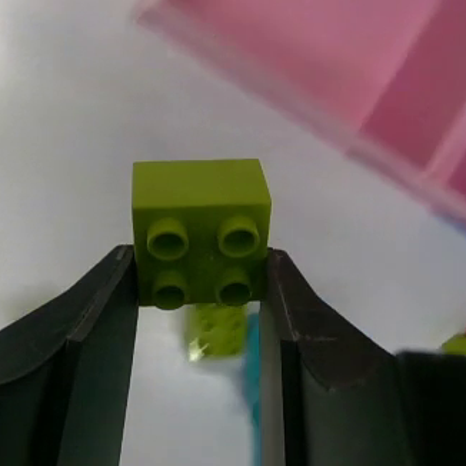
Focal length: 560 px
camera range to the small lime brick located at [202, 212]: 13 centimetres.
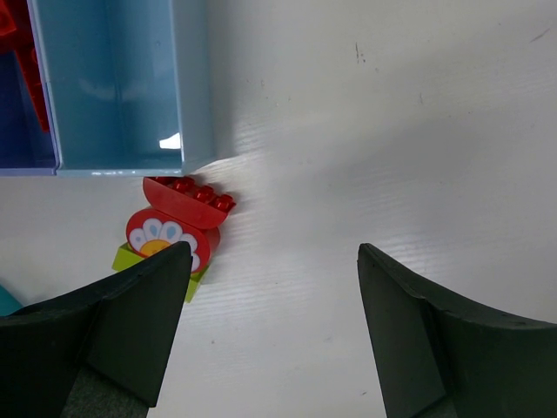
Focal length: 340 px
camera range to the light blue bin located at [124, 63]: 24 centimetres.
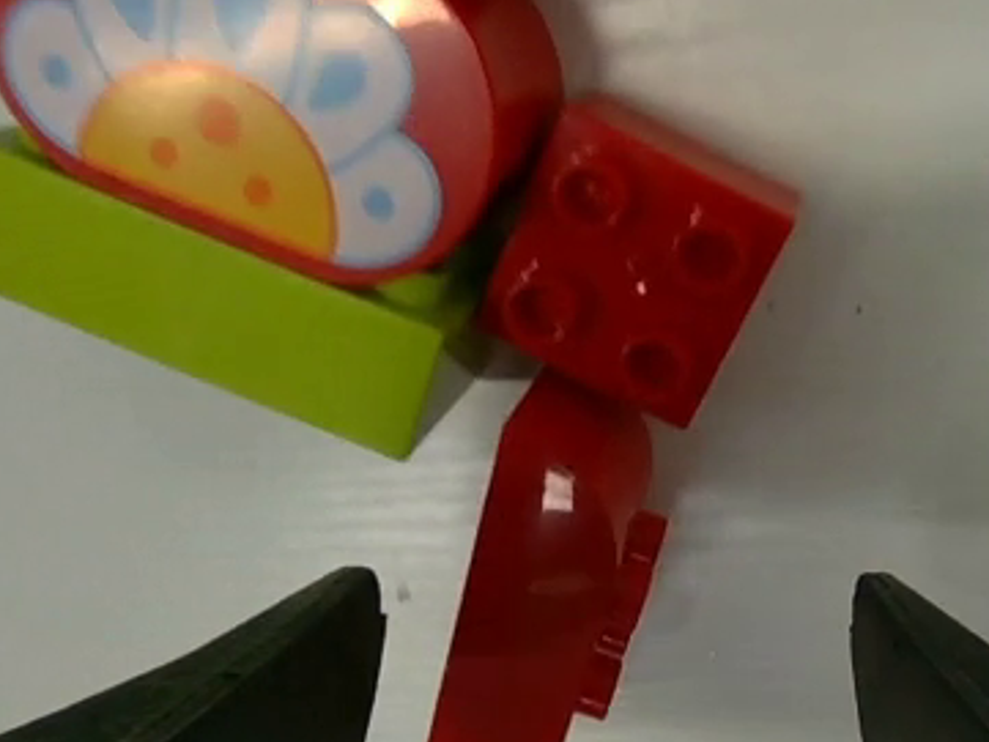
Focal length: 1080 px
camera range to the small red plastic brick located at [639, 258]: 13 centimetres.
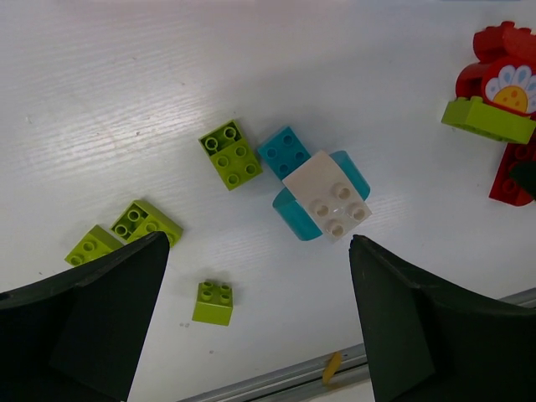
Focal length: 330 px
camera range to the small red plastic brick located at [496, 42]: 25 centimetres.
